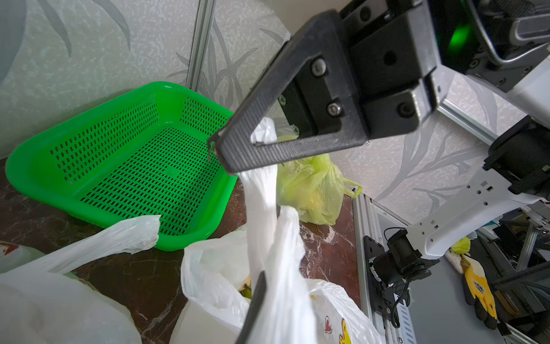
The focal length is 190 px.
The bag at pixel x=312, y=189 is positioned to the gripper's right.
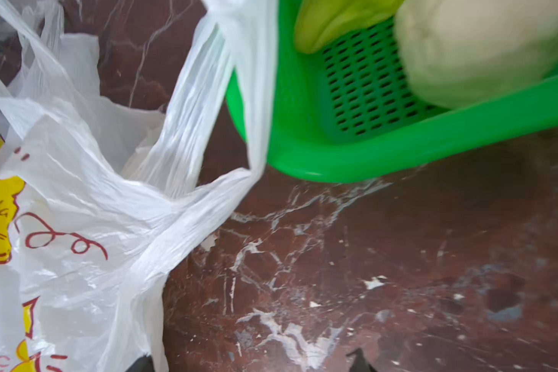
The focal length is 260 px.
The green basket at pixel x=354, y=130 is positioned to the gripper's right.
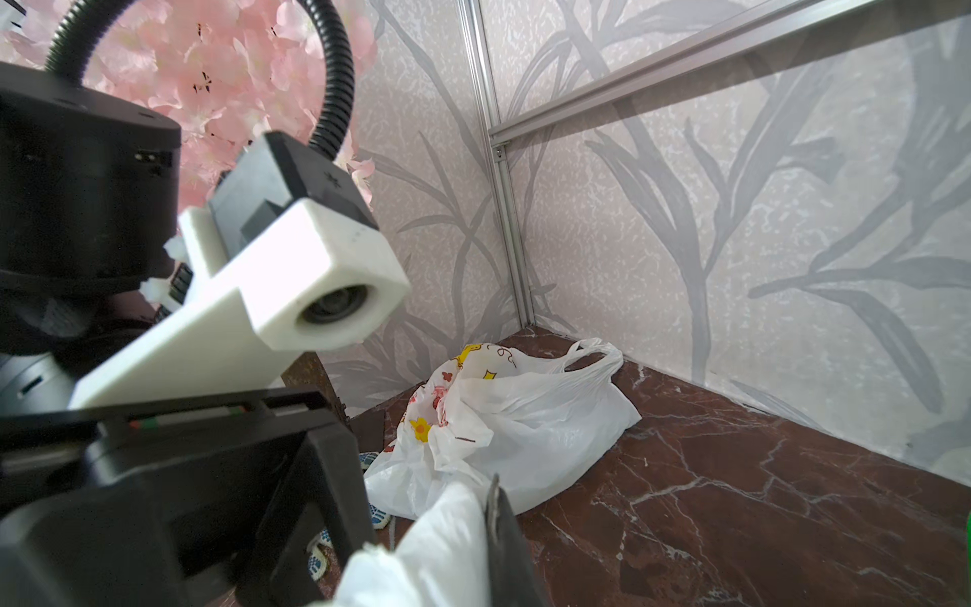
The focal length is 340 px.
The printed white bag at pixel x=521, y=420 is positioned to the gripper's right.
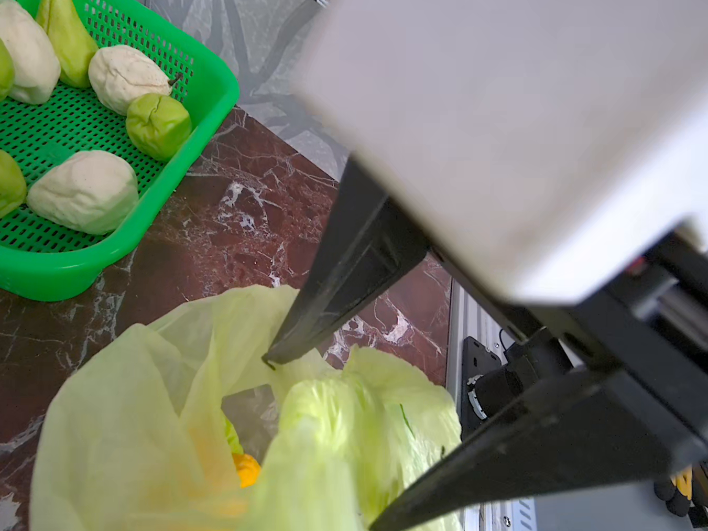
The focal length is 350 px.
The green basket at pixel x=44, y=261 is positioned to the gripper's left.
